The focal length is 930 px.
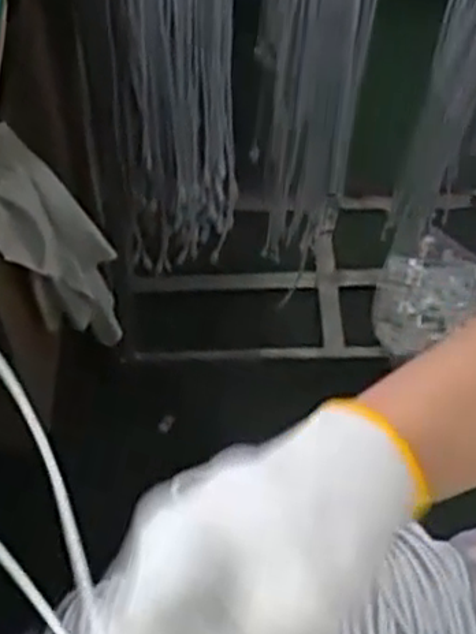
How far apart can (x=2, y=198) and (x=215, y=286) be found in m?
0.454

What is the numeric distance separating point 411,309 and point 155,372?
0.331m

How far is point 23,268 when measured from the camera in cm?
88.6

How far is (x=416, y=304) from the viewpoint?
46.12 inches

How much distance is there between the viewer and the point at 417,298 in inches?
46.36

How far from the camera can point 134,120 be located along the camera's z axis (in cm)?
85.4

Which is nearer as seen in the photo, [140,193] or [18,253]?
[18,253]

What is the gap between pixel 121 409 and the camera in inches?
44.06

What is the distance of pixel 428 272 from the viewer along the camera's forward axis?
118.0cm

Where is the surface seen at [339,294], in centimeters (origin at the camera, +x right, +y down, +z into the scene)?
(13.3, -2.9, 121.9)

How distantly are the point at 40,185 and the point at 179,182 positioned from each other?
0.150m

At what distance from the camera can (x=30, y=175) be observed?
0.818 meters

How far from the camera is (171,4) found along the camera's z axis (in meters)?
0.733

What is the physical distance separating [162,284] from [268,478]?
0.920 meters

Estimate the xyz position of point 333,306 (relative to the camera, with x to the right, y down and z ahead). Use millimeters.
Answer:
(123, -13, 1206)

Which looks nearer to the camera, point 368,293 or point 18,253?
point 18,253

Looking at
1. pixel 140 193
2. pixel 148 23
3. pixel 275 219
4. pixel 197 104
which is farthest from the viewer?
pixel 275 219

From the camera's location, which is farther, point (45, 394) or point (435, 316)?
point (435, 316)

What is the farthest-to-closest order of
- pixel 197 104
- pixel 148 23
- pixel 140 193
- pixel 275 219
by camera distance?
pixel 275 219 > pixel 140 193 > pixel 197 104 > pixel 148 23

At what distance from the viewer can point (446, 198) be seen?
1.230 metres

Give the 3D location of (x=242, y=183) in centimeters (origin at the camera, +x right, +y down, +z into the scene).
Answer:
(0.6, -17.0, 118.4)

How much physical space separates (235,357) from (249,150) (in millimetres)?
254

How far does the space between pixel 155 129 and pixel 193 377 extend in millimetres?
389
